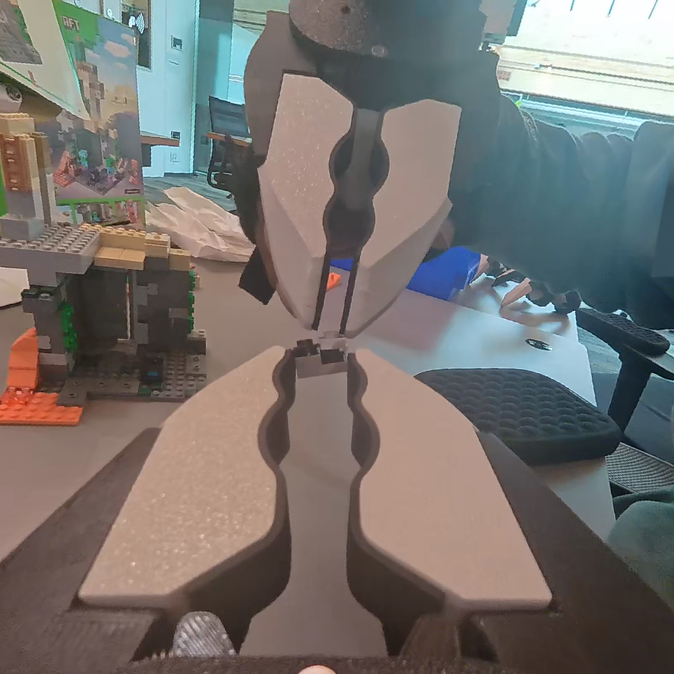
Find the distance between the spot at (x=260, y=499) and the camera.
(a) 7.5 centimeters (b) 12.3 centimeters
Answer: (a) 7.5 centimeters
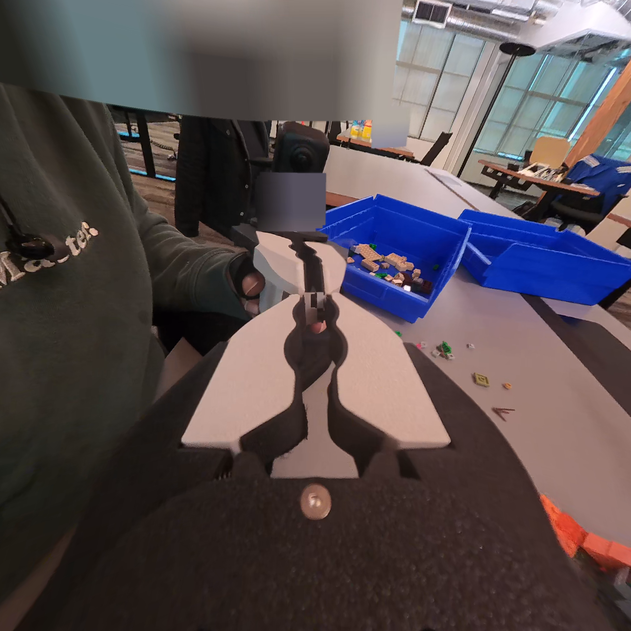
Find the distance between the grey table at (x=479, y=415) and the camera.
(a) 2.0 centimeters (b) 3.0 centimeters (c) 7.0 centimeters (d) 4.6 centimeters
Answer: (c) 7.0 centimeters
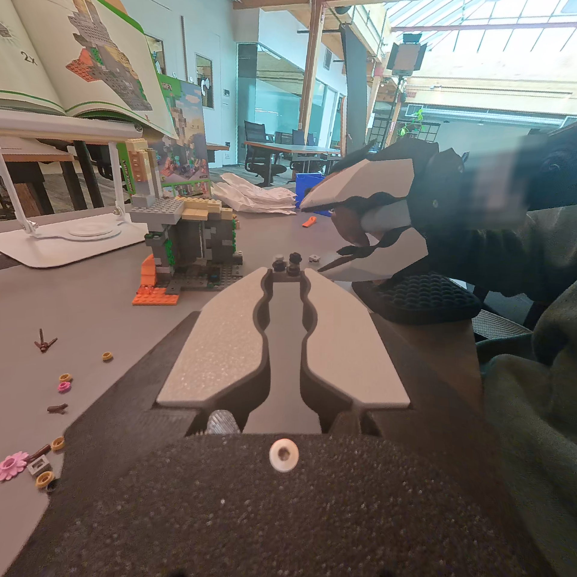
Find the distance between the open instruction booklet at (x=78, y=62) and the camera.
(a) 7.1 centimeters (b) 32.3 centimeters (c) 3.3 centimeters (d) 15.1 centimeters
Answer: (b) 32.3 centimeters
